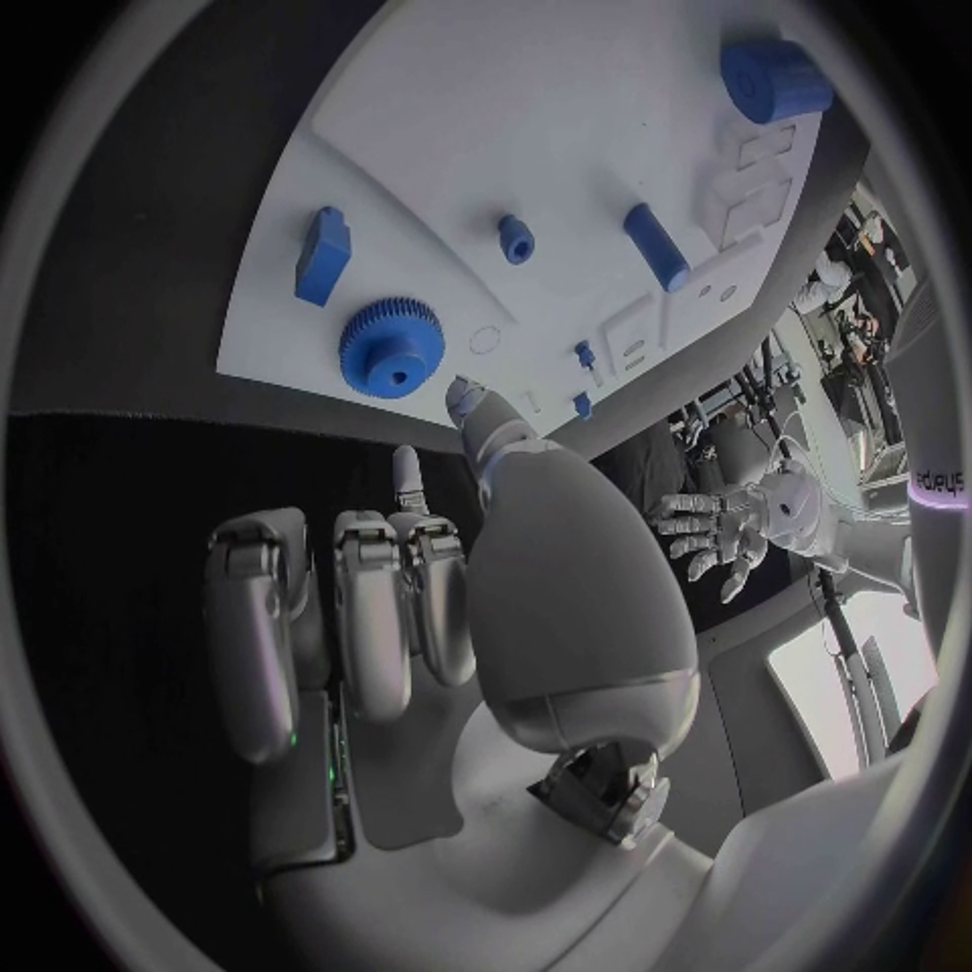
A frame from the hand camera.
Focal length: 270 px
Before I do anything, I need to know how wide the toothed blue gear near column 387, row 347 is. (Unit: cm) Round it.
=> Something like 5 centimetres.
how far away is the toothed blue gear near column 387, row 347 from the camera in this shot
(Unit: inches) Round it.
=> It's roughly 5 inches from the lens.
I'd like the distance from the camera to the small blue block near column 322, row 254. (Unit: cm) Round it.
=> Maybe 7 centimetres.
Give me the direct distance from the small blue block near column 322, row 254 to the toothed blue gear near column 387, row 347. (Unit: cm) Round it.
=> I get 6 centimetres.
